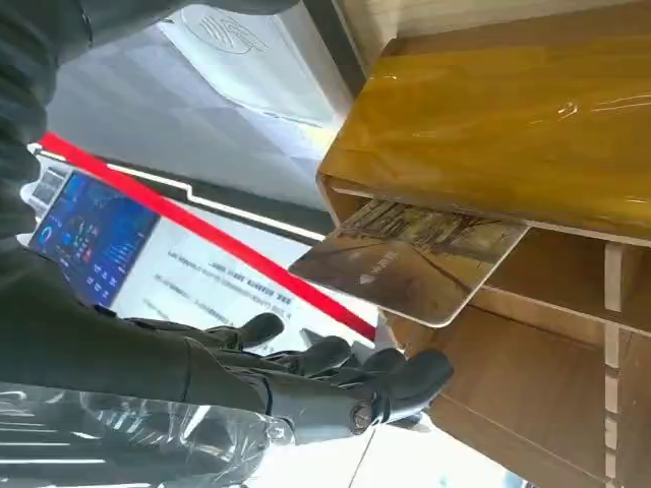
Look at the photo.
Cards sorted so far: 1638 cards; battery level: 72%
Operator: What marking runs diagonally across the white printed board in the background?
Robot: A bold red stripe runs diagonally across it.
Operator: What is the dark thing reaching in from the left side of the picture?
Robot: It is a black robotic hand with jointed fingers.
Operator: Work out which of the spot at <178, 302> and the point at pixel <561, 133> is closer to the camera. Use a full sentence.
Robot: Comparing the spot at <178, 302> and the point at pixel <561, 133>, the smaller distance from the camera belongs to the point at pixel <561, 133>.
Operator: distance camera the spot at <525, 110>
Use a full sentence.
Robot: From the lens, the spot at <525, 110> is about 0.122 meters away.
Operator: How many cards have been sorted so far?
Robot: 1638 cards
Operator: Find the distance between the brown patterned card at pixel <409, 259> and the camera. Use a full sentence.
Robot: The brown patterned card at pixel <409, 259> appears at a camera distance of 0.115 meters.
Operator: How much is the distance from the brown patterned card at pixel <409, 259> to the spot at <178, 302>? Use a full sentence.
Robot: In the real scene, the brown patterned card at pixel <409, 259> and the spot at <178, 302> are separated by 4.294 meters, point to point.
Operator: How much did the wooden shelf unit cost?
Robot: I can't tell its price from the photo.
